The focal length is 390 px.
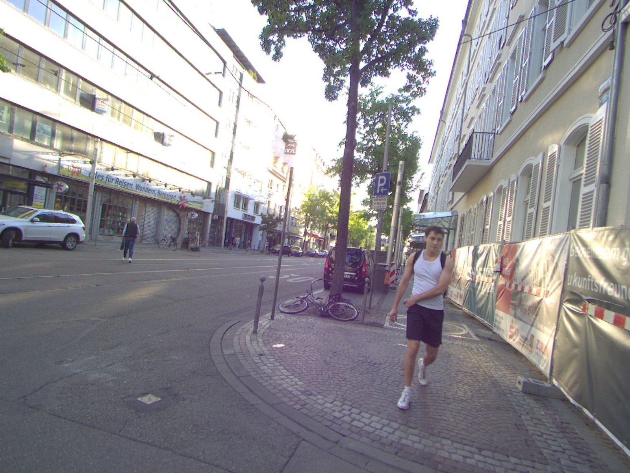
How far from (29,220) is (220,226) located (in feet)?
101

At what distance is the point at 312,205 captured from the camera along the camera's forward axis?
65094 mm

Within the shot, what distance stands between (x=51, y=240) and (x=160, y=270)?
7.22m

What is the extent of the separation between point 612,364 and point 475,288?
7.08 meters

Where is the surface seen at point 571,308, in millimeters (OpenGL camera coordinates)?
(2930, -796, -4509)

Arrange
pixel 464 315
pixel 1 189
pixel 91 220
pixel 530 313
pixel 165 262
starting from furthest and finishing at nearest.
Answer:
pixel 91 220, pixel 1 189, pixel 165 262, pixel 464 315, pixel 530 313

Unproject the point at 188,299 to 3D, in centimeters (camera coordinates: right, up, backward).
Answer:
(-291, -139, -879)

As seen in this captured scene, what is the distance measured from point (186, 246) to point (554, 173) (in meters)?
27.3

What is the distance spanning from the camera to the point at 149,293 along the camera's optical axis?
28.7 ft

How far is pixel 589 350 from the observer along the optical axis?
395cm

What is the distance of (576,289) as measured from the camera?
4.39 meters

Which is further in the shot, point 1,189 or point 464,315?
point 1,189

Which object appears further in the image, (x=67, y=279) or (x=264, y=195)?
(x=264, y=195)

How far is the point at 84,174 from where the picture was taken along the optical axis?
2462cm

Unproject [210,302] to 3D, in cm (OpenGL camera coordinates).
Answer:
(-241, -148, -888)

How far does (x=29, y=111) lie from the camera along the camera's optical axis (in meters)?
20.9

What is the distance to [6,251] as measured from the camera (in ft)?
46.5

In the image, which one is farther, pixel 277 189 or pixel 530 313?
pixel 277 189

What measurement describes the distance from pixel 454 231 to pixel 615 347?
68.5ft

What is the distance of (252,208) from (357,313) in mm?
45195

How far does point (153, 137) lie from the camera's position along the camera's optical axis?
31.1 m

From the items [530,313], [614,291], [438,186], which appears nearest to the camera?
[614,291]

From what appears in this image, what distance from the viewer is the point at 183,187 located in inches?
1414
